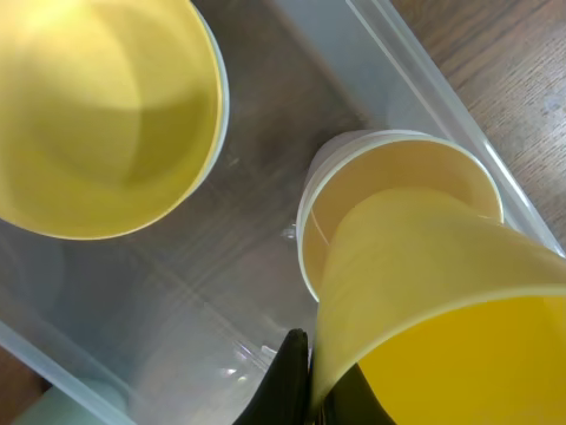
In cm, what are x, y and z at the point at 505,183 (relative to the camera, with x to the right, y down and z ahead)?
(14.5, -1.9, 23.7)

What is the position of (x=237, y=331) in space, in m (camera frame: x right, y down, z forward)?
(-0.030, 0.080, 0.263)

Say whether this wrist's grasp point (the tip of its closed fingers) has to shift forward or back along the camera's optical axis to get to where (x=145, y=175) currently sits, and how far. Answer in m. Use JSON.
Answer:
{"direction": "forward", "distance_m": 0.107}

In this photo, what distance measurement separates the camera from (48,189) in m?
0.189

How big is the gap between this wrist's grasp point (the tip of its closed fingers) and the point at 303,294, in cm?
16.2

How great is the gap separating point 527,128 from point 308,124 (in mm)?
139

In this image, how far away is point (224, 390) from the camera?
0.274 meters

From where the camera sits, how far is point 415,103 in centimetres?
22.5

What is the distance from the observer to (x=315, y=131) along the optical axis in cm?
23.0

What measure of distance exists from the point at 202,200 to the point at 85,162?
0.065 m

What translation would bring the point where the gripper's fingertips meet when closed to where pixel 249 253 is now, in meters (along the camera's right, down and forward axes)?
(-0.029, -0.008, 0.154)

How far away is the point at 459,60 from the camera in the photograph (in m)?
0.218

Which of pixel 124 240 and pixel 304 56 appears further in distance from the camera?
pixel 124 240

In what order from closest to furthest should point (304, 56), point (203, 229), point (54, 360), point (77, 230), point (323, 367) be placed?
1. point (323, 367)
2. point (77, 230)
3. point (304, 56)
4. point (203, 229)
5. point (54, 360)

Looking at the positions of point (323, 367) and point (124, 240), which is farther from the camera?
point (124, 240)

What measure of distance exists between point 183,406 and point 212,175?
0.168 metres

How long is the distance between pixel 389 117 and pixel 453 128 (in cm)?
4.1

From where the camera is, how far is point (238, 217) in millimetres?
243

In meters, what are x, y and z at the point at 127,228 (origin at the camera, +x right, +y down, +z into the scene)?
(-0.067, 0.007, 0.172)

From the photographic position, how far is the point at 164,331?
10.35 inches

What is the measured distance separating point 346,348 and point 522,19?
0.237 m

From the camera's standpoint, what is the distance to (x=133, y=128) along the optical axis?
203mm

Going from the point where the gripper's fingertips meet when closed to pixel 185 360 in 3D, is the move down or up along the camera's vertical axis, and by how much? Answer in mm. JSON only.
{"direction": "down", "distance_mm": 67}

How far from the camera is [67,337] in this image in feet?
0.866

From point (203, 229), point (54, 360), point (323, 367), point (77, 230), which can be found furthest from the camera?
point (54, 360)

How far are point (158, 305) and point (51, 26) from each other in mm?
165

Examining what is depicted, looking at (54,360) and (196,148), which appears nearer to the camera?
(196,148)
